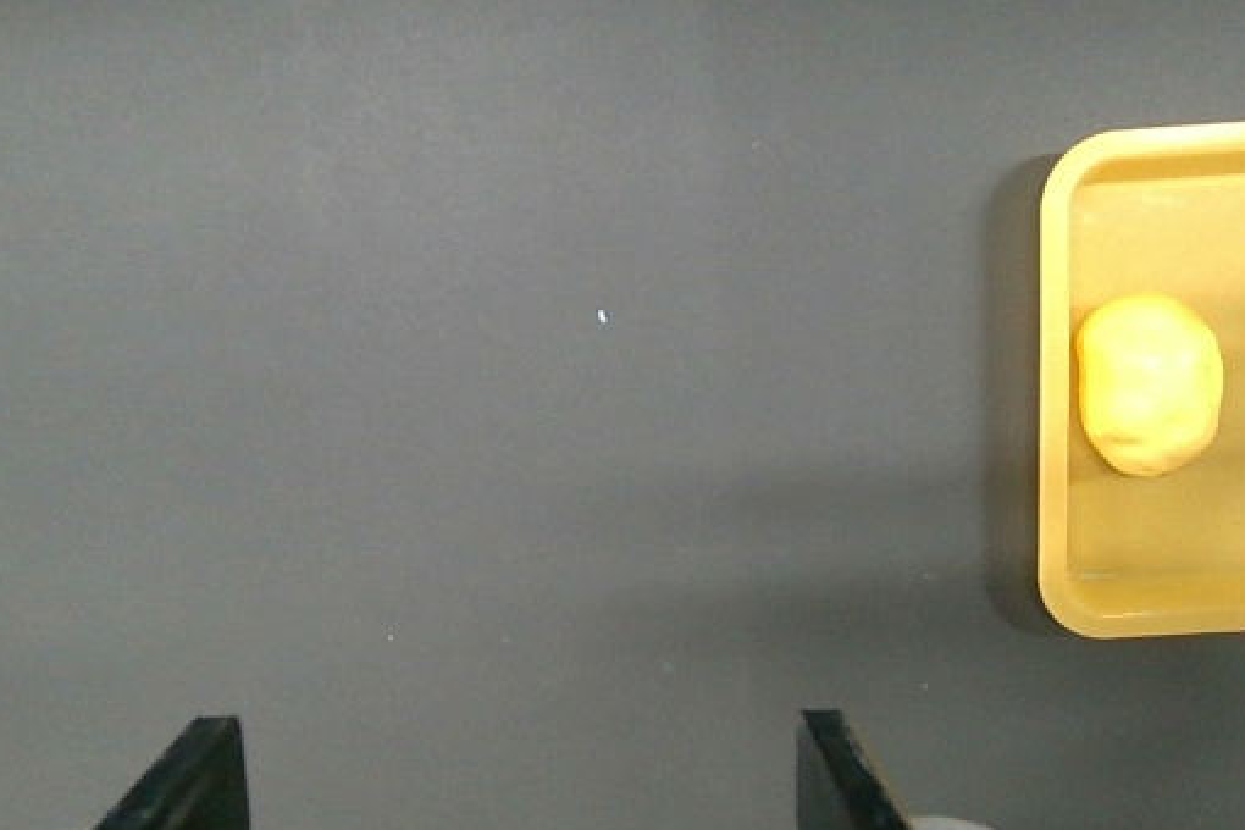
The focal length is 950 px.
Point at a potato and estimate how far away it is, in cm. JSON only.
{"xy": [1148, 382], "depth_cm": 45.8}
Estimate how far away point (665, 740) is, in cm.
54.8
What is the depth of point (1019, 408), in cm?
51.3
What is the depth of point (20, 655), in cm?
55.3
